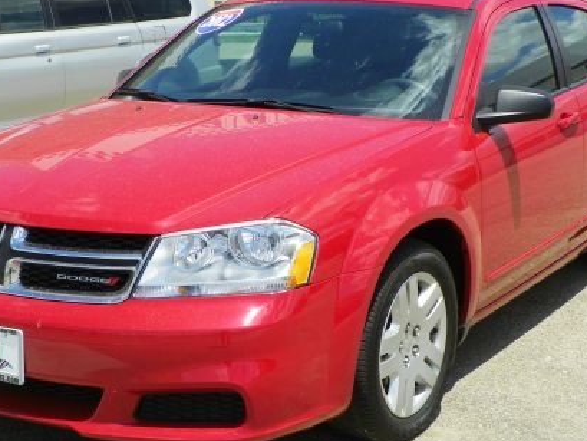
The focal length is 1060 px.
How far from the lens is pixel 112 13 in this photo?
29.7ft

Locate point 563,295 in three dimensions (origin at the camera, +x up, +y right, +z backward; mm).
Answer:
(-396, 1430, -5646)

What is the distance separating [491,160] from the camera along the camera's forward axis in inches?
162

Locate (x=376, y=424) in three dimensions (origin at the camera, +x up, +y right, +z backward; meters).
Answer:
(-0.68, 0.28, -3.55)

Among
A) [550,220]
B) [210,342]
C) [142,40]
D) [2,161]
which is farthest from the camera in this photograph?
[142,40]

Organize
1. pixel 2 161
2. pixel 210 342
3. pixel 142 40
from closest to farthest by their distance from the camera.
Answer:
1. pixel 210 342
2. pixel 2 161
3. pixel 142 40

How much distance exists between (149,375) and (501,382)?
1828 millimetres

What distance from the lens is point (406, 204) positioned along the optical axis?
140 inches

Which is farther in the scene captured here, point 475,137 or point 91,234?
point 475,137

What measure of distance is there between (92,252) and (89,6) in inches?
242

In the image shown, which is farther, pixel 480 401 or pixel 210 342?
pixel 480 401

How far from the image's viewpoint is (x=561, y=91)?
4.91m

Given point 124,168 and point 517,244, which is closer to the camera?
point 124,168

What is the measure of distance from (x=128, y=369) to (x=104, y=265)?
12.7 inches

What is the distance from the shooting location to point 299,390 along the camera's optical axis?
10.5 ft

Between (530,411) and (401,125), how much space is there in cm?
120

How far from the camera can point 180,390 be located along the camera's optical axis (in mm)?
3109

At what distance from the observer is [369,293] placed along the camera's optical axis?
11.0ft

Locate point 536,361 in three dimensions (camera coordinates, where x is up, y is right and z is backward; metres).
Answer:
(-0.61, 1.06, -4.63)

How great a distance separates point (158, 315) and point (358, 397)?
2.51 ft

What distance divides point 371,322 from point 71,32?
6.00 m

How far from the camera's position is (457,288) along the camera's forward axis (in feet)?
13.3

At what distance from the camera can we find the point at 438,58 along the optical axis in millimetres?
4263
